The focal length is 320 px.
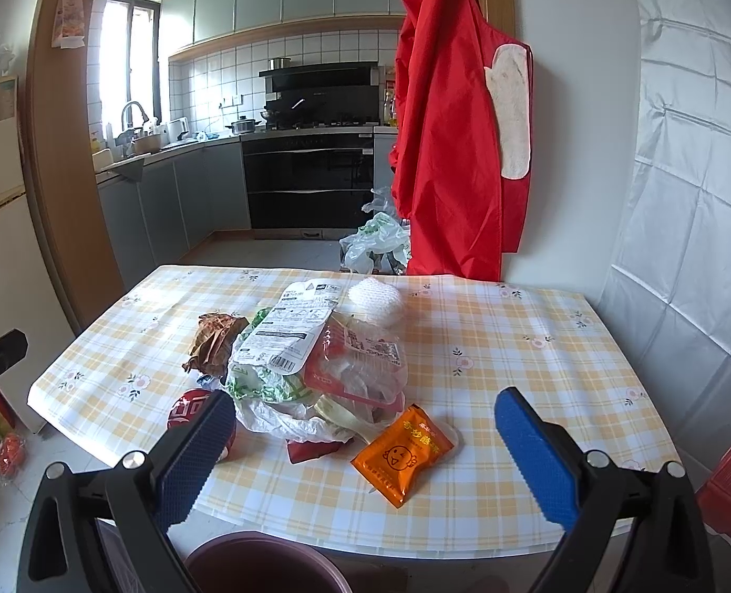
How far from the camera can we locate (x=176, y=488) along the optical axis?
0.064 metres

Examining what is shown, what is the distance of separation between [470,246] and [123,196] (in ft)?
5.385

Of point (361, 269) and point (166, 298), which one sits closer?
point (166, 298)

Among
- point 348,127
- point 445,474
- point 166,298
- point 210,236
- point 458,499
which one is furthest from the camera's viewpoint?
point 210,236

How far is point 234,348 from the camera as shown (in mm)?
424

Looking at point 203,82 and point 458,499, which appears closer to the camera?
point 458,499

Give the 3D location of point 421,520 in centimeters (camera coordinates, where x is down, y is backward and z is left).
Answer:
(24.8, -29.2, -6.2)

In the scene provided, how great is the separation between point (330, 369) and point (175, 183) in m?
1.946

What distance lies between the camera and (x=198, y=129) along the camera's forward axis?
2.371m

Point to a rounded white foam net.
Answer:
(377, 300)

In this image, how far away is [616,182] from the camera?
55.7 cm

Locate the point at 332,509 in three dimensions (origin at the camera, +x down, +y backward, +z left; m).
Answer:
(0.240, -0.307, 0.038)

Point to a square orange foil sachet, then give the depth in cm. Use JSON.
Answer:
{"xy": [403, 455], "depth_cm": 35.4}

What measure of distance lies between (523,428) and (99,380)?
2.175 feet

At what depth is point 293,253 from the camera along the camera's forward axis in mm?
2064

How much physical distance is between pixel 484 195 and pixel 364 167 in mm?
1515

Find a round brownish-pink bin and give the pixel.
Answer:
(271, 591)

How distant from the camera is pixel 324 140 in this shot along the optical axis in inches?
74.75

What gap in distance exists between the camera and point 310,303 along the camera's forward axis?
44.8 cm

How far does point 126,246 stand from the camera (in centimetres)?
134.8
